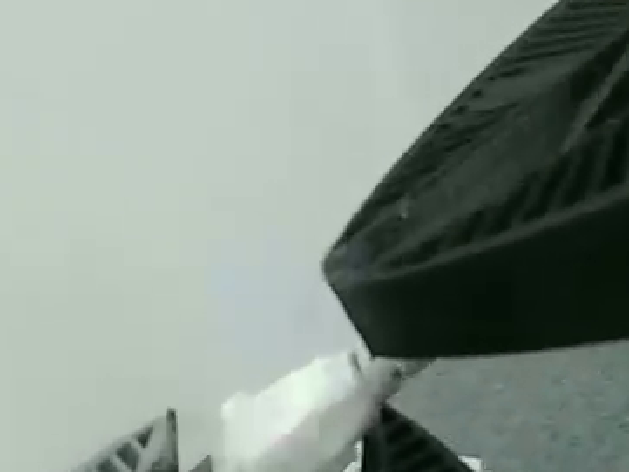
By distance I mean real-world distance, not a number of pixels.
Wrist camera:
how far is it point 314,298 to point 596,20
Roughly 24.2 inches.
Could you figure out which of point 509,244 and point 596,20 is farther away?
Looks like point 596,20.
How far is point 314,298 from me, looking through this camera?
Its depth is about 29.0 inches.
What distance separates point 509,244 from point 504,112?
~1.6 inches
